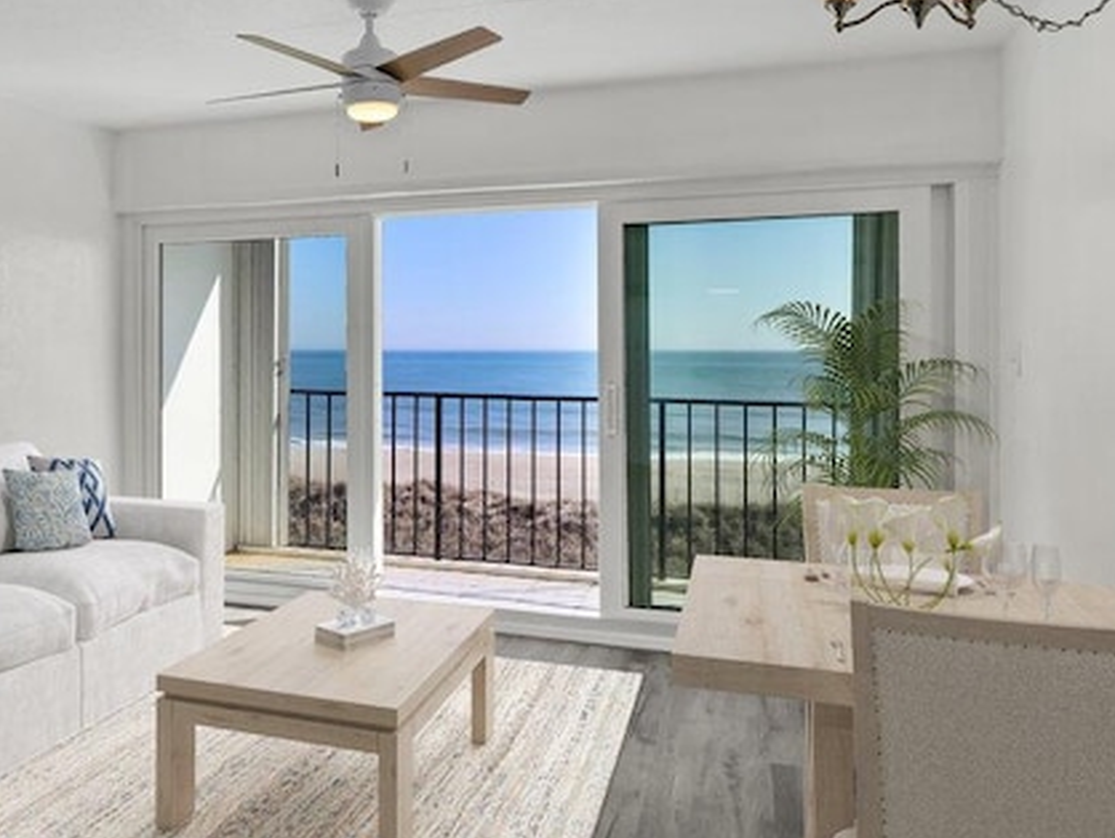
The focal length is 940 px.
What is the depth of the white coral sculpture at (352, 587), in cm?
299.8
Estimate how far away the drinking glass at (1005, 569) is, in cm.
214.2
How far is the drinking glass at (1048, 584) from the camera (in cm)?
197.2
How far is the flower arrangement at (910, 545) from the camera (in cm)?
228.5
